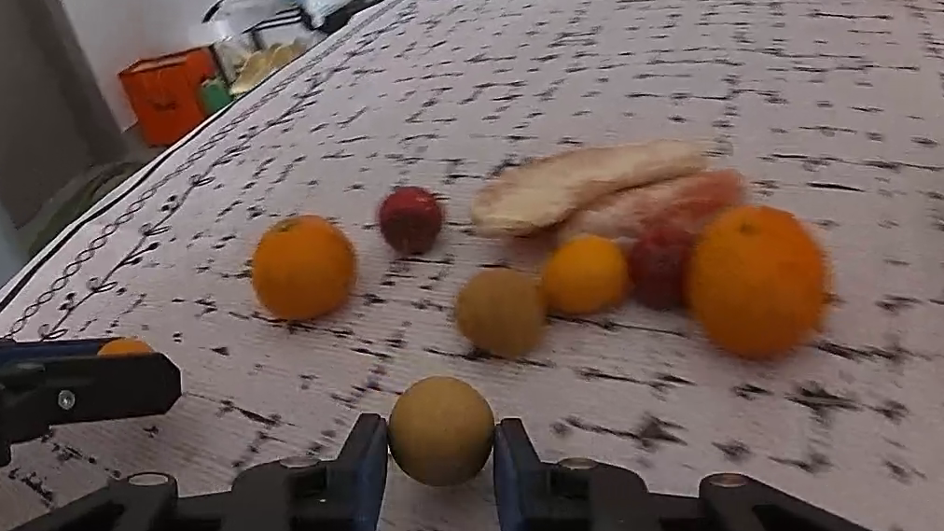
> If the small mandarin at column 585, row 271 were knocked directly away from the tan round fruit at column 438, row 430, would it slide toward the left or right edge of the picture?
right
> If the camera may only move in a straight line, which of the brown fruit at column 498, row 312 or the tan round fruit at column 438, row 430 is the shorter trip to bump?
the tan round fruit
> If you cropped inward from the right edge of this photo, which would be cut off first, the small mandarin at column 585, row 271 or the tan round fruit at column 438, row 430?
the small mandarin
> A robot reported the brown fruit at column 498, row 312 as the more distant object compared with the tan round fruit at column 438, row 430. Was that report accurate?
yes
